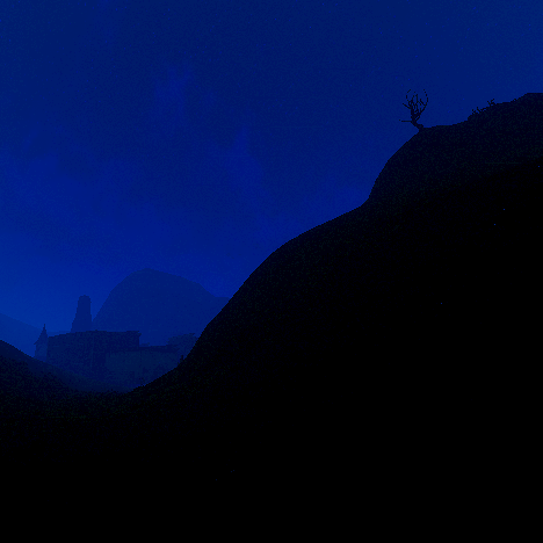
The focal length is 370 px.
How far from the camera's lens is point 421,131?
1265 inches

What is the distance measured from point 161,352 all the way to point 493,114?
209 ft

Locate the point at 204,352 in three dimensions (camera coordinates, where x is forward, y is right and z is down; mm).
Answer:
(19368, -3606, 4349)

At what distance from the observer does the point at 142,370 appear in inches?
2644

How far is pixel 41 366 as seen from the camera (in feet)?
168

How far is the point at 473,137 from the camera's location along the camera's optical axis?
2804 cm

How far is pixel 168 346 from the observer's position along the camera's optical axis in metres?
77.2

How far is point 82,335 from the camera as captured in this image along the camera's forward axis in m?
73.6

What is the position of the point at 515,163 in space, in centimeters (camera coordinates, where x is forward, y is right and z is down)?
(2028, 1234, -543)

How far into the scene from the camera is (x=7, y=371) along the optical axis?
98.7ft

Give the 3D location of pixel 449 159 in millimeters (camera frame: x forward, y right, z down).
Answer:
(27811, 12456, -7785)

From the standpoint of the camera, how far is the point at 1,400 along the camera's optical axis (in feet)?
57.2

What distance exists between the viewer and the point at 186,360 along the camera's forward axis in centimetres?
2156

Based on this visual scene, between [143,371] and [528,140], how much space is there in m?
64.3
